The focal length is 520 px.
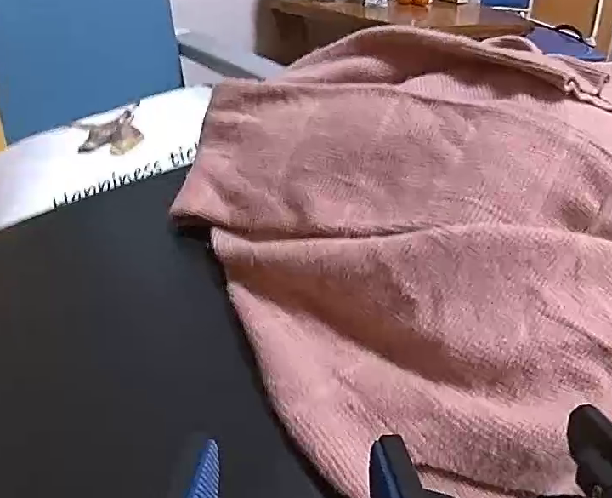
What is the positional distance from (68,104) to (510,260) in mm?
903

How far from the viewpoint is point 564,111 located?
28.7 cm

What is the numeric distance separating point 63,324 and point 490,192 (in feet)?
0.954

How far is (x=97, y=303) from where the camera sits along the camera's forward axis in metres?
0.356

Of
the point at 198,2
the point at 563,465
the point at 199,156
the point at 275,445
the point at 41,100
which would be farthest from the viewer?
the point at 198,2

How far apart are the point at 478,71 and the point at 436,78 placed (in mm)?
31

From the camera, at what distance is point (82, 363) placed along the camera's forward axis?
12.05 inches

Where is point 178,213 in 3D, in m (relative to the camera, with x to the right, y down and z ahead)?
(-0.101, -0.029, 0.409)

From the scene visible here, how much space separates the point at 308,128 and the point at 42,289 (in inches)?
9.32

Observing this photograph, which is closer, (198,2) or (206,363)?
(206,363)

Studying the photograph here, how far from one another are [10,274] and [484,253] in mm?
366

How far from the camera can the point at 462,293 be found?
0.829 ft

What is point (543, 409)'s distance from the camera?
0.217 meters

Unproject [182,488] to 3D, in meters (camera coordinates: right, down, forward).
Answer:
(-0.024, 0.046, 0.092)

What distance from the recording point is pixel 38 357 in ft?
1.022

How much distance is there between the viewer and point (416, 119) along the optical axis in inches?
12.79

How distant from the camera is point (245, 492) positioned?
232mm

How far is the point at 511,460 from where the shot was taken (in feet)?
0.693

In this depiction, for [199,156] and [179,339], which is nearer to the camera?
[179,339]

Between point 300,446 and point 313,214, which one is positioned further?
point 313,214

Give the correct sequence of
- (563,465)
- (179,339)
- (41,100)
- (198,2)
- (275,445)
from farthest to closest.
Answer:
(198,2), (41,100), (179,339), (275,445), (563,465)

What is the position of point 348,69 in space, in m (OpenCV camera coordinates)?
(0.033, -0.143, 0.399)

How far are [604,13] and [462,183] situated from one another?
6.468ft
